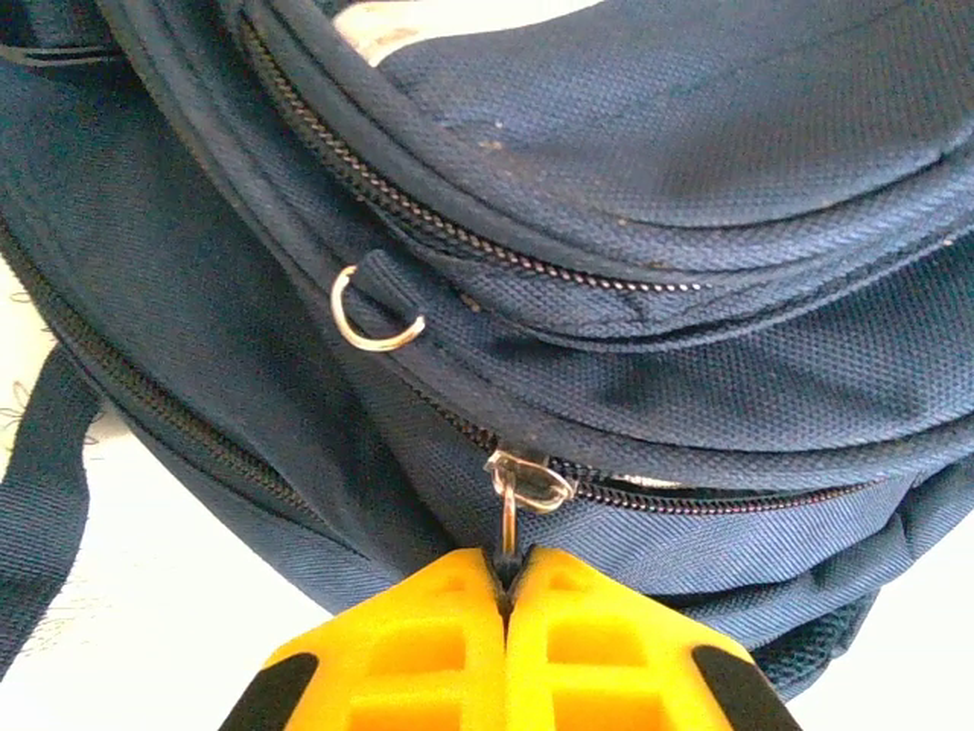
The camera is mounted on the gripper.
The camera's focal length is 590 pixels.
(1) Is the gripper to the left of the dark strap at x=38, y=503 in the image?
A) Yes B) No
Solution: B) No
(2) how far is the hand from the slider at x=534, y=480 at the finger tips
A) 0.7 in B) 0.3 in C) 1.5 in
Solution: A) 0.7 in
(3) distance camera the dark strap at x=38, y=503
A) 5.0 in B) 2.8 in C) 8.8 in D) 1.6 in
Solution: A) 5.0 in
